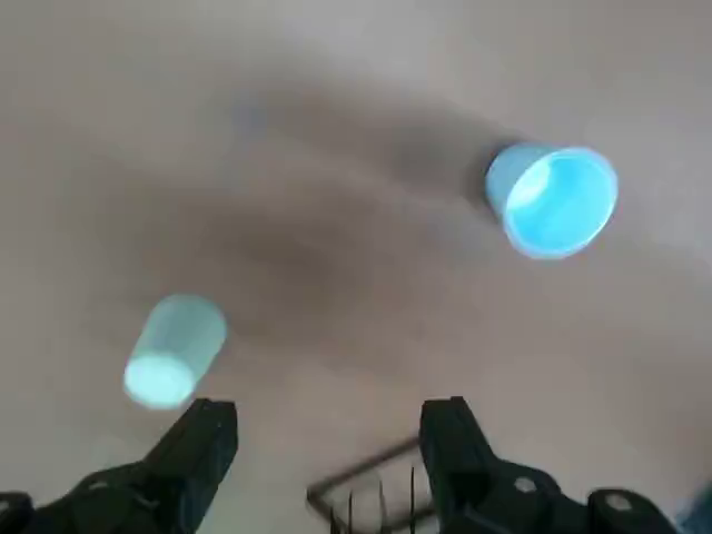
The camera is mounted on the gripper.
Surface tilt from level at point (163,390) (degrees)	3
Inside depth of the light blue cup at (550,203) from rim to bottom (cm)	7
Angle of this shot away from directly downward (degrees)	26
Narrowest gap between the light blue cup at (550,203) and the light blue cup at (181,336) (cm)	27
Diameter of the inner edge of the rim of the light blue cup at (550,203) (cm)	7
